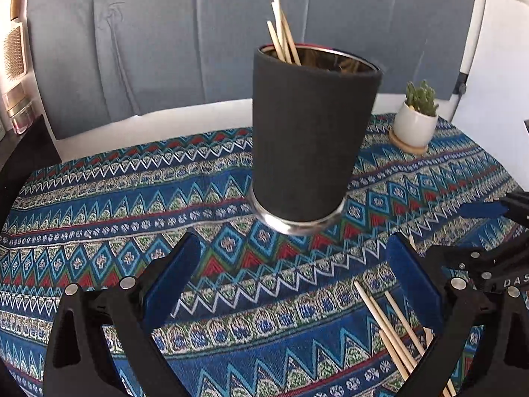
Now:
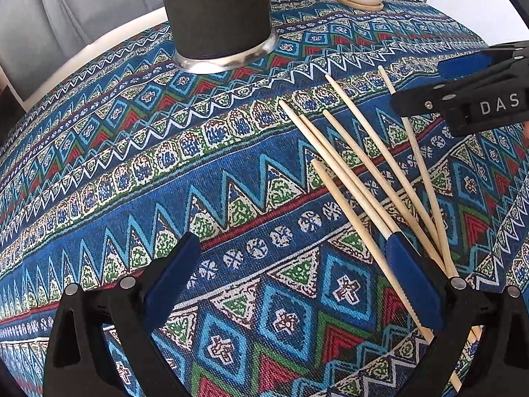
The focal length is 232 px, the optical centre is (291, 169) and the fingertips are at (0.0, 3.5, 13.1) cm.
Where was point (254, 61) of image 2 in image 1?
[328, 226]
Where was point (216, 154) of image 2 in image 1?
[307, 327]
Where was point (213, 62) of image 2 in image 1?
[294, 225]
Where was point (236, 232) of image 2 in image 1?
[322, 382]
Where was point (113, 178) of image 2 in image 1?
[208, 331]
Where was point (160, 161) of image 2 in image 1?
[259, 327]
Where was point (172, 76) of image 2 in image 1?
[250, 224]
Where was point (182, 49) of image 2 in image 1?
[264, 203]
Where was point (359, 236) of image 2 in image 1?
[399, 379]
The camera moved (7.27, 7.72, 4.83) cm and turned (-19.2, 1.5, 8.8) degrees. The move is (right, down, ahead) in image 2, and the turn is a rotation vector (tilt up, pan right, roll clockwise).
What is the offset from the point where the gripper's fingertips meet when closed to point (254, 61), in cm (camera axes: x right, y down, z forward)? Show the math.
In image 1: (328, 226)
Lens distortion: too large to triangulate
Depth by eye ≈ 20.2 cm
Right of the camera ≈ -3.6 cm
Down from the camera ≈ -10.3 cm
Offset = (right, down, depth) − fingertips = (-3.6, -10.3, 20.2) − (0.0, 3.5, 13.1) = (-3.6, -13.8, 7.1) cm
Between the fingers? no
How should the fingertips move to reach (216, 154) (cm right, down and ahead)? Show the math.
In image 1: (307, 327)
Lens distortion: too large to triangulate
Depth by eye ≈ 14.5 cm
Right of the camera ≈ -4.9 cm
Down from the camera ≈ -0.9 cm
Offset = (right, down, depth) − fingertips = (-4.9, -0.9, 14.5) − (0.0, 3.5, 13.1) = (-4.9, -4.4, 1.4) cm
Between the fingers? no
